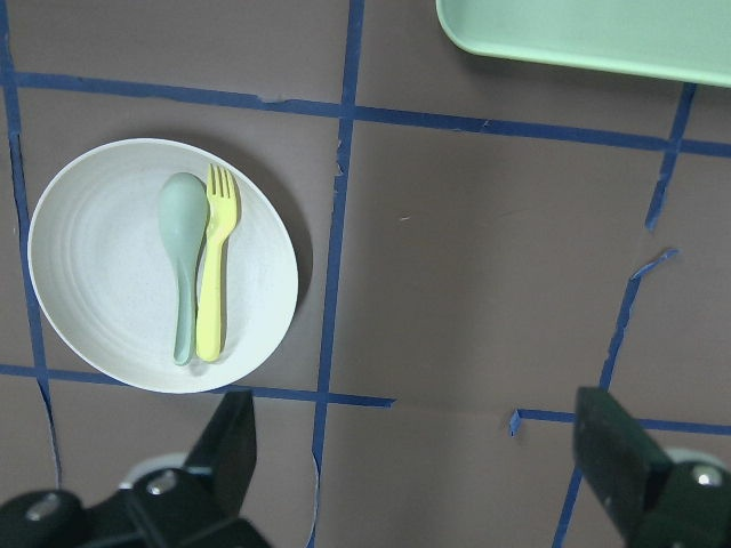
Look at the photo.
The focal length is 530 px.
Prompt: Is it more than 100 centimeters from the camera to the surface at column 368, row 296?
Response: No.

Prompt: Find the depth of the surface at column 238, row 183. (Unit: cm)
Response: 39.1

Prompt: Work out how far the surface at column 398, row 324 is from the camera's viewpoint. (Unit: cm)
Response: 43.8

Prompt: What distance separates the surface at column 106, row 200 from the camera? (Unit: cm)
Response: 39.8

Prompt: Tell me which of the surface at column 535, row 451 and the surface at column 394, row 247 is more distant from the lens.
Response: surface at column 535, row 451

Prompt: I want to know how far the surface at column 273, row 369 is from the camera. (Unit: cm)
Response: 45.3

